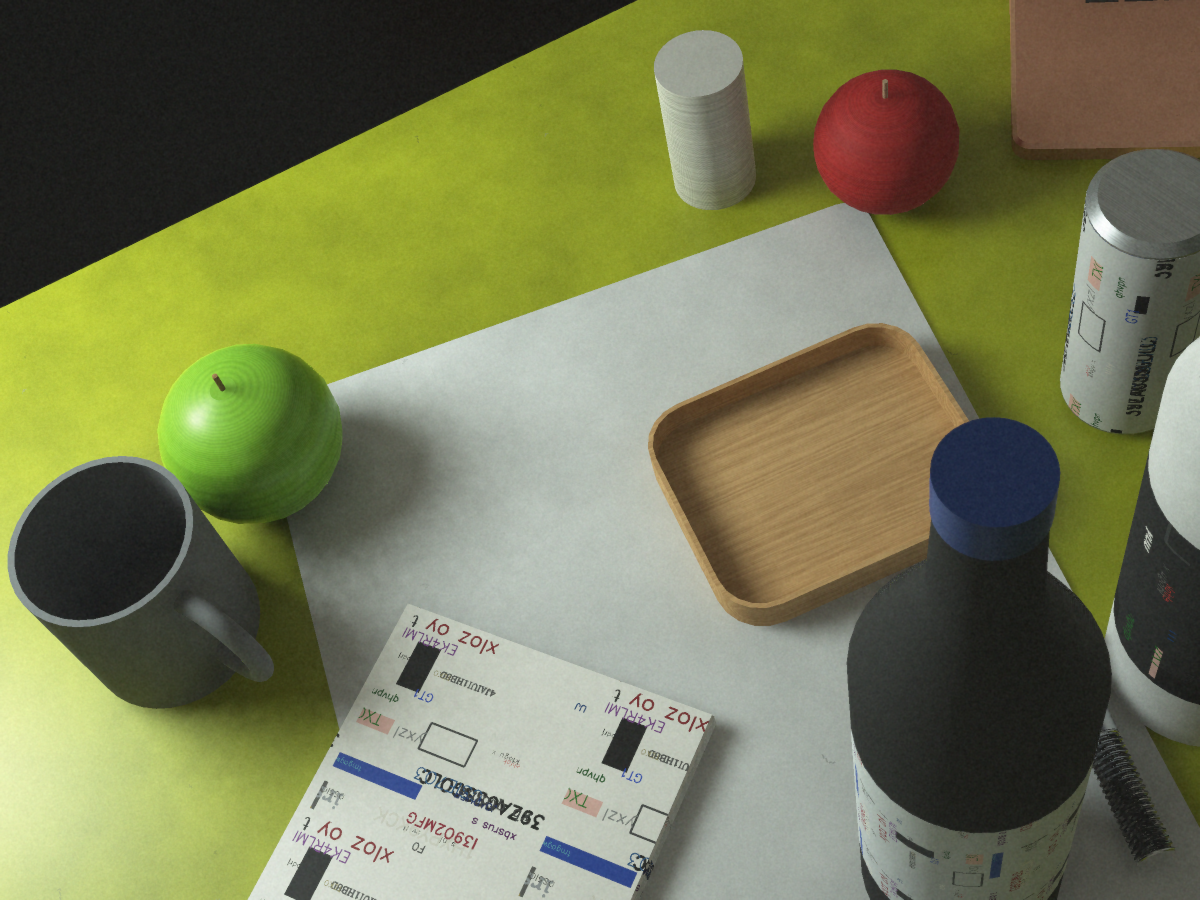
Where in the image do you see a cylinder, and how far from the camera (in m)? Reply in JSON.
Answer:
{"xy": [706, 118], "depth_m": 0.782}

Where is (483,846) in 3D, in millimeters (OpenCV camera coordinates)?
(-47, 159, 676)

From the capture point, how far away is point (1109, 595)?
702mm

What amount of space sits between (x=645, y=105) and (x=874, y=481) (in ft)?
0.845

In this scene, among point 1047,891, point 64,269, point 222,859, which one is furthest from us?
point 64,269

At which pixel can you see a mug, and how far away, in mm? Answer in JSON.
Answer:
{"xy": [119, 559], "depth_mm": 766}

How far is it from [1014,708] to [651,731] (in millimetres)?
254

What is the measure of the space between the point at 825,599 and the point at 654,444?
0.105 metres

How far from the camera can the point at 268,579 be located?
2.521 feet

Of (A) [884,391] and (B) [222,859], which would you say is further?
(A) [884,391]

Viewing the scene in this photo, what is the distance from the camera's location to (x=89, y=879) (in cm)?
70.7

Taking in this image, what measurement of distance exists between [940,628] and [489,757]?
29.2cm

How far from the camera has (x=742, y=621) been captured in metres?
0.719

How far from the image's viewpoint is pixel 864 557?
72.3 cm

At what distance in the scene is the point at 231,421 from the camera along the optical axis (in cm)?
72.5

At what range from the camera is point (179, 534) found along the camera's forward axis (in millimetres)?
764

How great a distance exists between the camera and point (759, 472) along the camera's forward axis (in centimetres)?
75.2

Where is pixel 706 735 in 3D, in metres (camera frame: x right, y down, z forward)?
(0.043, 0.116, 0.688)

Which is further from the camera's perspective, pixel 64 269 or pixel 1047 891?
pixel 64 269
